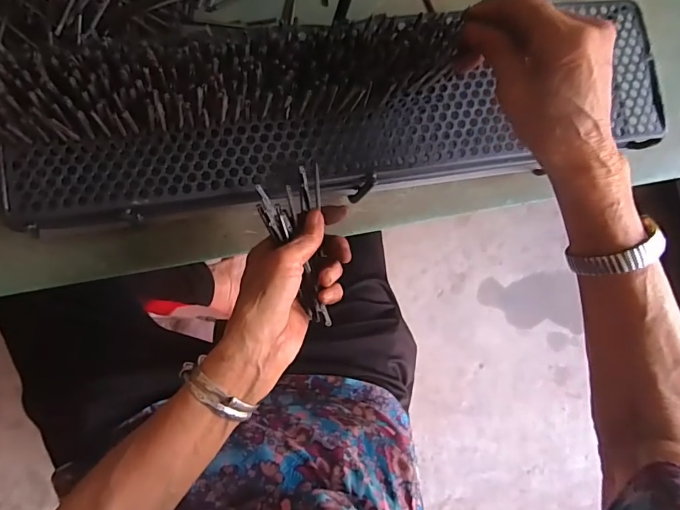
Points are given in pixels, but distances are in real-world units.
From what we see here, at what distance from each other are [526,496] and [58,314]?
1.172m

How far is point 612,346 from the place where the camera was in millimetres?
354

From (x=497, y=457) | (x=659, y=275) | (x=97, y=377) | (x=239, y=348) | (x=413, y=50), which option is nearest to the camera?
(x=239, y=348)

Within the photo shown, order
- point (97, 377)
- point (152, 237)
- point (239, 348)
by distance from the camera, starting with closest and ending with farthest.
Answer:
point (239, 348) < point (152, 237) < point (97, 377)

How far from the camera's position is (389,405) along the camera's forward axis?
0.505m

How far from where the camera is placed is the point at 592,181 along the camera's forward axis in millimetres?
304

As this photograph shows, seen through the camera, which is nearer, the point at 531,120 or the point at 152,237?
the point at 531,120

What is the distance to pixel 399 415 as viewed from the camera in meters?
0.517

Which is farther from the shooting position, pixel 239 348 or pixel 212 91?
pixel 212 91

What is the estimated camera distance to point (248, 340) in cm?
29.6

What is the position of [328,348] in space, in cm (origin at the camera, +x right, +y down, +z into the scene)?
(-1.7, 11.2, 53.5)

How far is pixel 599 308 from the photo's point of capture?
1.162ft

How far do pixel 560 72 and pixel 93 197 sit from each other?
0.348 metres

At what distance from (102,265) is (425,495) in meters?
1.006

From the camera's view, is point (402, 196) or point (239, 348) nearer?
point (239, 348)

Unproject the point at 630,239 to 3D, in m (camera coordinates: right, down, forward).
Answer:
(0.193, -0.011, 0.315)

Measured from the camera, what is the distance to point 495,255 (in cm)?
118.1

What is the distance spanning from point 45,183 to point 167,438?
22.1cm

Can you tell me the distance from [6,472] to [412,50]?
45.16 inches

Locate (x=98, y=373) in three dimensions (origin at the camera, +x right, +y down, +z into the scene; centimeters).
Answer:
(-27.6, 13.5, 48.2)

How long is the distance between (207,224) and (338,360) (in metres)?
0.224

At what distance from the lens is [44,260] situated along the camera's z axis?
0.409 metres

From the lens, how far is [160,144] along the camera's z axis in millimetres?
354
